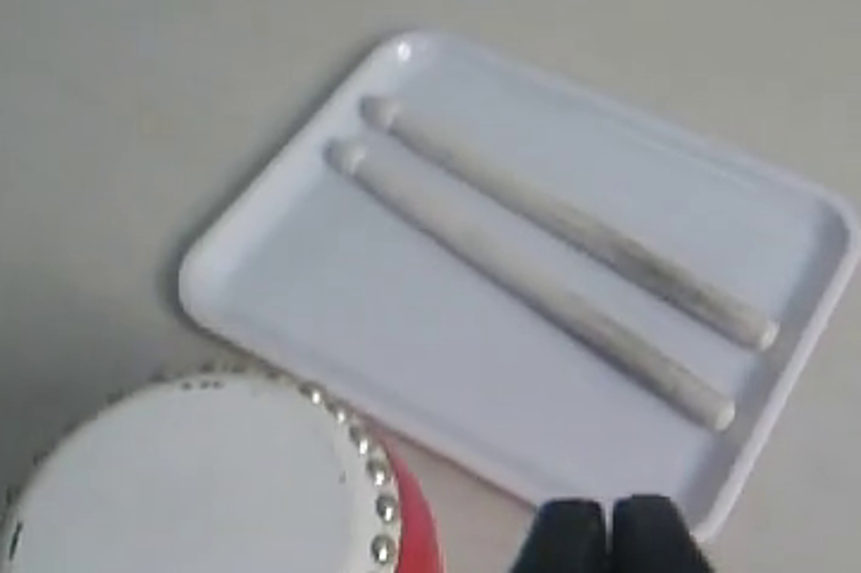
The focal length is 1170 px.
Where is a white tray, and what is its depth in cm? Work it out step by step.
Location: (304, 275)
Edge pixels: (284, 148), (782, 400)
Size in pixels = sqrt((782 - 284)**2 + (400 - 148)**2) = 558 px
Physical size ~ 26.7 cm
Depth = focal length * physical size / size in pixels = 1170 * 26.7 / 558 = 56.0 cm
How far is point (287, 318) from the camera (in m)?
0.522
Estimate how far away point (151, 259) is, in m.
0.541
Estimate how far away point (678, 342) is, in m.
0.512
